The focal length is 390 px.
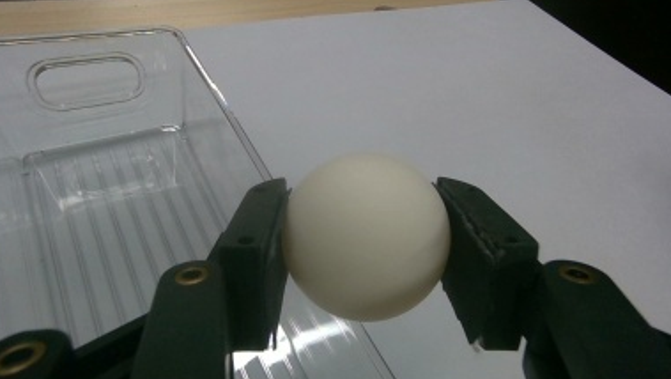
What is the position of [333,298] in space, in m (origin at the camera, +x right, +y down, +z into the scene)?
(0.000, 0.023, 0.080)

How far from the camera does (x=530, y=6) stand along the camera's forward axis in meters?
0.573

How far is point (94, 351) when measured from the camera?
6.0 cm

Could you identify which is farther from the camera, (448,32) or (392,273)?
(448,32)

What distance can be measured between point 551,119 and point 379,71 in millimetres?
182

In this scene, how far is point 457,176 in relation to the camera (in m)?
0.303

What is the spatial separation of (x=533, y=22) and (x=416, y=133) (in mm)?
355

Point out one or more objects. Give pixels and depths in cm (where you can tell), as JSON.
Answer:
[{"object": "bin", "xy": [82, 186], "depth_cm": 21.5}, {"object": "white ball", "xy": [365, 236]}]

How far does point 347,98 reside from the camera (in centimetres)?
32.9

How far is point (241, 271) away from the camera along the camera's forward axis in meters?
0.072

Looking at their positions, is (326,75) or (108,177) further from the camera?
(326,75)

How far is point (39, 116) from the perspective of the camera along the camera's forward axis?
0.208 metres

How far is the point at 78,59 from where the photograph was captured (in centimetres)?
19.3

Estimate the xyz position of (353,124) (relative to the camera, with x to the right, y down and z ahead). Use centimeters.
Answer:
(1.4, -5.2, 30.9)

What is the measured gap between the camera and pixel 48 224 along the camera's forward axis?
0.197 m

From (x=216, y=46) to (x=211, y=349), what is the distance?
321 mm

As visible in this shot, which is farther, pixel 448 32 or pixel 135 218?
pixel 448 32

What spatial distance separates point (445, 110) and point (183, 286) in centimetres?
32.7
